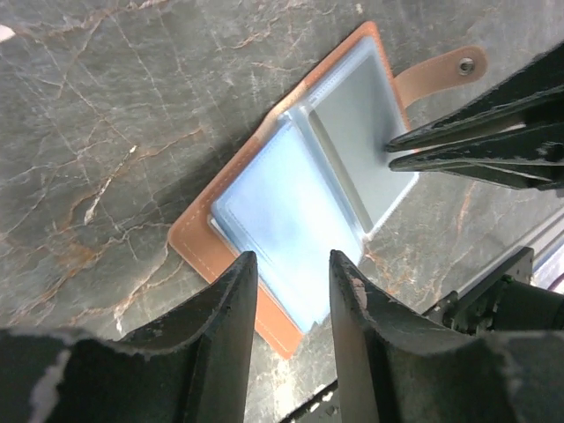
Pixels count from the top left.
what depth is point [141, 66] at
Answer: It's roughly 14.0 cm from the lens.
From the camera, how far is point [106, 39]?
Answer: 13.1 cm from the camera.
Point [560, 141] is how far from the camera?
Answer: About 14.9 cm from the camera.
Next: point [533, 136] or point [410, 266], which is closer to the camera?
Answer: Point [533, 136] is nearer the lens.
